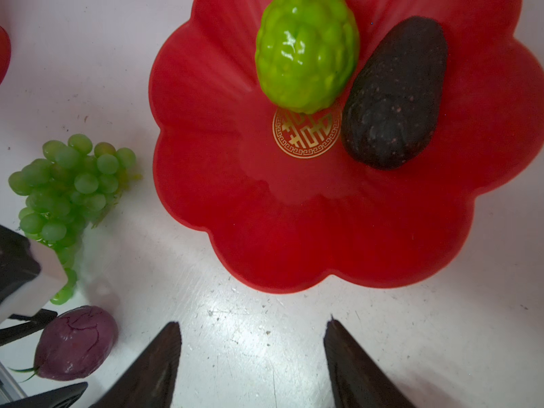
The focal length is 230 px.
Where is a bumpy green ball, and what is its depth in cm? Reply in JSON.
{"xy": [307, 36], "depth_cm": 15.1}
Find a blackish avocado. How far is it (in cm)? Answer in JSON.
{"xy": [391, 108], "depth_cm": 13.9}
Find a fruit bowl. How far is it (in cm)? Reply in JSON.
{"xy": [303, 216], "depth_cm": 19.1}
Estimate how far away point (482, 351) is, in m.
0.161
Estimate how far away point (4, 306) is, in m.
0.131
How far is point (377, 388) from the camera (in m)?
0.061
